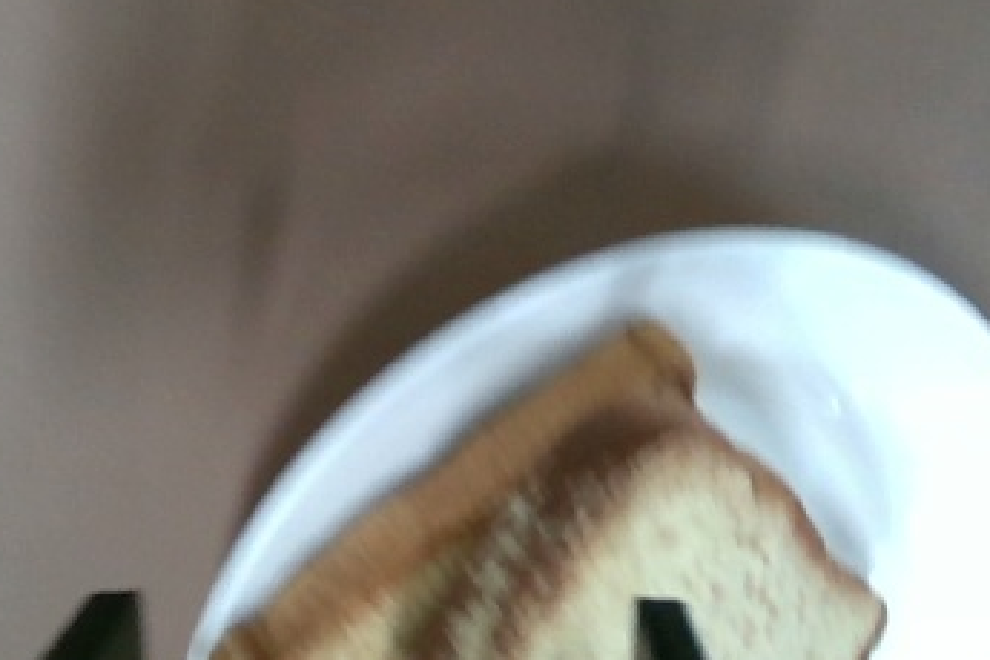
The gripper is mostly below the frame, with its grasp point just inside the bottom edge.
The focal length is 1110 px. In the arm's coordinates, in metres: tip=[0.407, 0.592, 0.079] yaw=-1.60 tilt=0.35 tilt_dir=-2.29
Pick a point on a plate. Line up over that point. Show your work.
Plate: at (847, 365)
Where the gripper would land: (335, 470)
Error right in the image ≈ 0.123 m
Error up in the image ≈ -0.001 m
Image right, in the arm's axes = (cos(yaw), sin(yaw)) = (cos(-1.60), sin(-1.60)) = (-0.029, -1.000)
Image up, in the arm's axes = (-sin(yaw), cos(yaw)) = (1.000, -0.029)
Move = error right × image right + error up × image up = 0.123 × (-0.029, -1.000) + (-0.001) × (1.000, -0.029) = (-0.005, -0.123) m
New position = tip + move = (0.407, 0.592) + (-0.005, -0.123) = (0.402, 0.469) m
Distance to move = √((-0.005)² + (-0.123)²) = 0.123 m
Lined up to begin with (within 0.02 m)? 0.123 ≥ 0.02, so no
